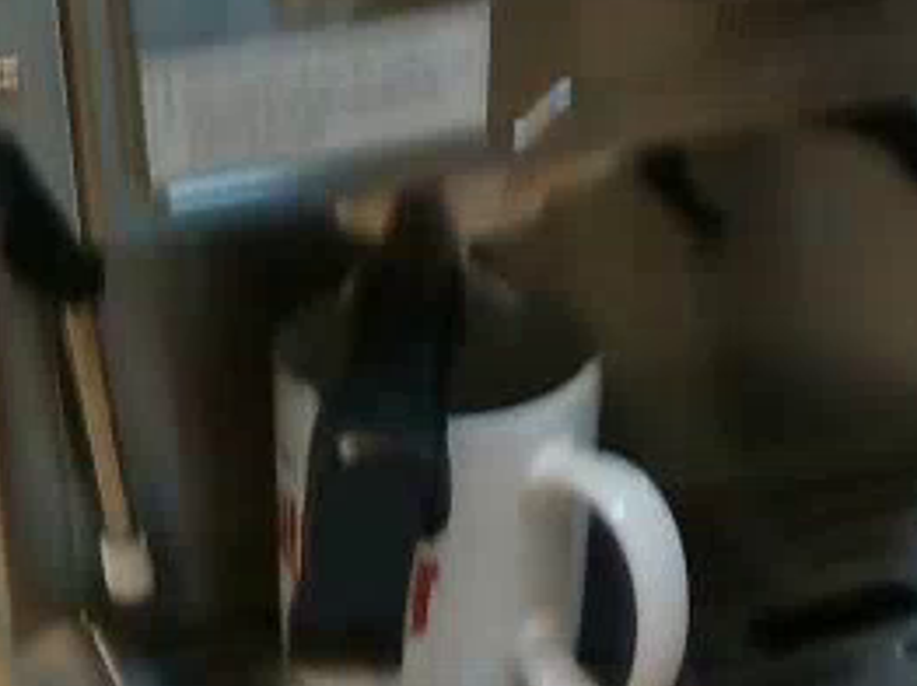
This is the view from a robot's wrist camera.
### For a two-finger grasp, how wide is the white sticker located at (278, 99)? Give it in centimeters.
roughly 2.3 cm

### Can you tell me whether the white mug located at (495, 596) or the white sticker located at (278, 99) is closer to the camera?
That would be the white sticker.

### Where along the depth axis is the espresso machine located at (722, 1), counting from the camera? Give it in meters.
That's 0.420 m.

